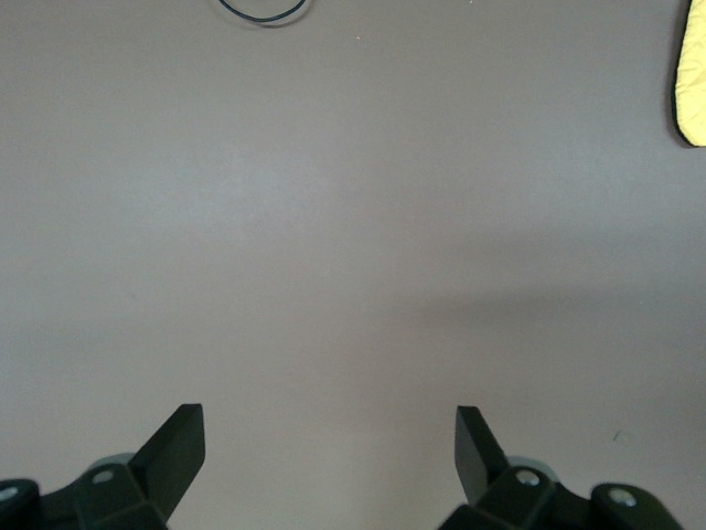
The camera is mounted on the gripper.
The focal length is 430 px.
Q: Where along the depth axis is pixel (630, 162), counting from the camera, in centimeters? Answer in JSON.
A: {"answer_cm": 58.4}
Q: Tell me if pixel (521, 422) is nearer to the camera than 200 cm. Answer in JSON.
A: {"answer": true}
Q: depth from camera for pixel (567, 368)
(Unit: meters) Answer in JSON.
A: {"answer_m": 0.625}
